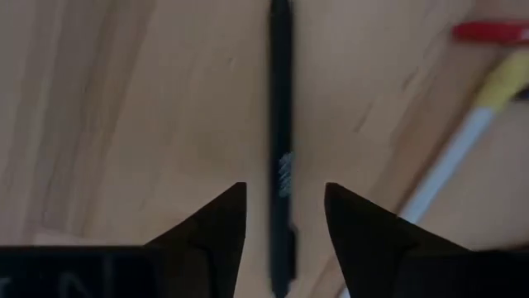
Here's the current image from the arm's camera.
Question: To place a caption next to the red crayon outside the gap between the red crayon and the gripper, should it sit to the left or right of the red crayon?
A: right
B: left
Answer: A

Question: If this image were displayed normally, would the red crayon show up on the right or left half?
A: right
B: left
Answer: A

